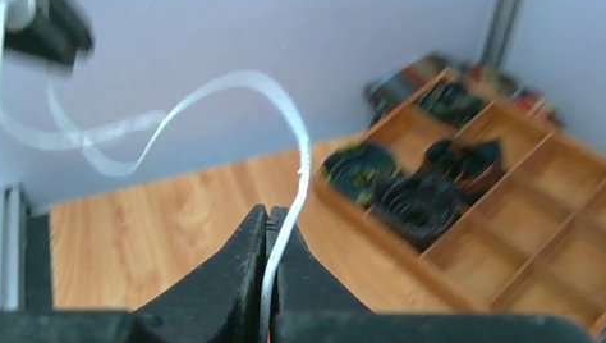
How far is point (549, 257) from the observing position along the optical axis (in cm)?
63.1

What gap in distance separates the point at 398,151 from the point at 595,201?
0.811ft

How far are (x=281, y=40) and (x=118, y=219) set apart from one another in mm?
316

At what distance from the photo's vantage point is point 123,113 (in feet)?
2.358

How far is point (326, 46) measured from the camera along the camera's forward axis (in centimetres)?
76.3

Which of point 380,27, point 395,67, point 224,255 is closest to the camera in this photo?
point 224,255

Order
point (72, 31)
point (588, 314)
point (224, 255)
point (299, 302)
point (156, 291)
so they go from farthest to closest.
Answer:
point (156, 291), point (588, 314), point (72, 31), point (224, 255), point (299, 302)

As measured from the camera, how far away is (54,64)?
0.604ft

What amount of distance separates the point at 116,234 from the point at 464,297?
415 millimetres

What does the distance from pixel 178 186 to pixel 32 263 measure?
0.200 m

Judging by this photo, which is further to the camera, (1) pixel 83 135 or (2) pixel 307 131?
(2) pixel 307 131

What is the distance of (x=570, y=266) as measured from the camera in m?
0.625

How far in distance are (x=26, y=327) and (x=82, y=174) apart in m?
0.784

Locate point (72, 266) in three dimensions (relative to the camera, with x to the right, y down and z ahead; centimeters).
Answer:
(-27.2, 11.2, 64.6)

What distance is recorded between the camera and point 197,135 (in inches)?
30.98

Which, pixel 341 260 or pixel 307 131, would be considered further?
pixel 307 131

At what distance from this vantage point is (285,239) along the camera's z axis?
115mm

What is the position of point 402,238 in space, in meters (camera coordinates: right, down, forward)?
(0.111, 0.075, 0.624)

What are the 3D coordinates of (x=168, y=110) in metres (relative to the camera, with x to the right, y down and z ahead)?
(-0.183, -0.083, 0.742)

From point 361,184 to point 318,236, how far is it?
0.082 m

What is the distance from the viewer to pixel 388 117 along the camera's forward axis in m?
0.740

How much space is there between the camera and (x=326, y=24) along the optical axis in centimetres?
73.9
